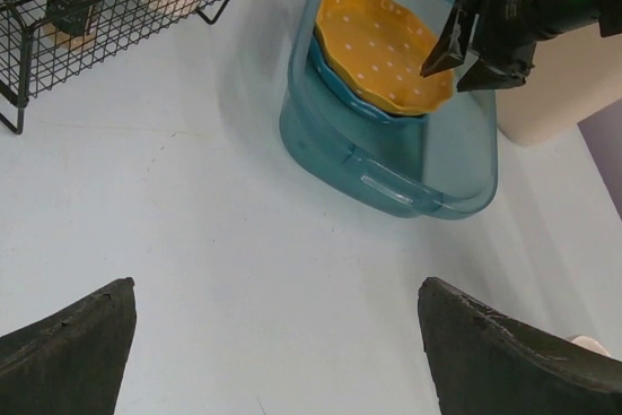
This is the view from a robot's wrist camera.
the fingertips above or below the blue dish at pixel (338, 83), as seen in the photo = below
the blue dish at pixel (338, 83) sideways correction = 6.6 cm right
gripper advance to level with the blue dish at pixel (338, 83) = 39.6 cm
